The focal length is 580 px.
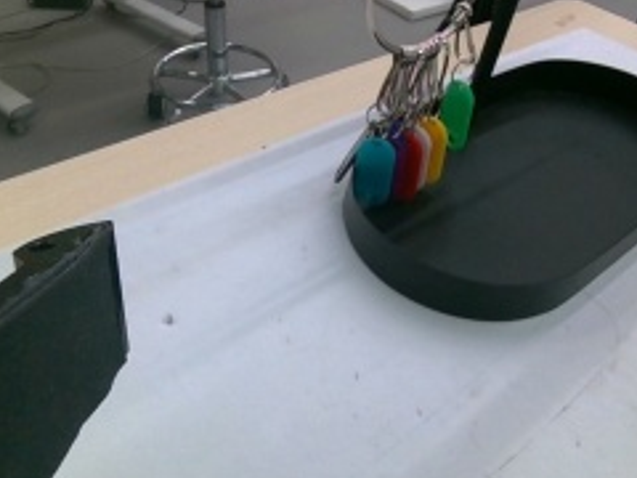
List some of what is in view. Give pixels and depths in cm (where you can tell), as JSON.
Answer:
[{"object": "tray", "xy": [574, 181], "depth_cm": 38.7}, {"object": "key ring", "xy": [412, 142]}]

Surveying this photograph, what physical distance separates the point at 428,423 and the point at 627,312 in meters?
0.137

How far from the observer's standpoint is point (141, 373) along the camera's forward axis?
0.879 ft

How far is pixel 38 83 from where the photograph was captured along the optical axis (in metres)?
1.621

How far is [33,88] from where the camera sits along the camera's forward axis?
159.8 centimetres

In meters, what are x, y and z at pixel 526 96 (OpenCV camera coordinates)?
(0.170, -0.116, 0.458)

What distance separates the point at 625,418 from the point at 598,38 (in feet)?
1.432

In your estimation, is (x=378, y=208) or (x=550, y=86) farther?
(x=550, y=86)

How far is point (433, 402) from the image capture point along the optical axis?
265 mm

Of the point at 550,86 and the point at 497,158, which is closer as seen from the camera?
the point at 497,158

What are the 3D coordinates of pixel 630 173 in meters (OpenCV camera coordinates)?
(0.222, -0.046, 0.398)

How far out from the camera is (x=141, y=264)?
314 millimetres

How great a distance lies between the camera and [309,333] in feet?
0.946

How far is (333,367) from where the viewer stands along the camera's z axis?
275mm

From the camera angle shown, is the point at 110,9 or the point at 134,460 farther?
the point at 110,9

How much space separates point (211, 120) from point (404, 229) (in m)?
0.190

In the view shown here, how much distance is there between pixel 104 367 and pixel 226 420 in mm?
175

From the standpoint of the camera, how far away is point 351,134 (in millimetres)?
411
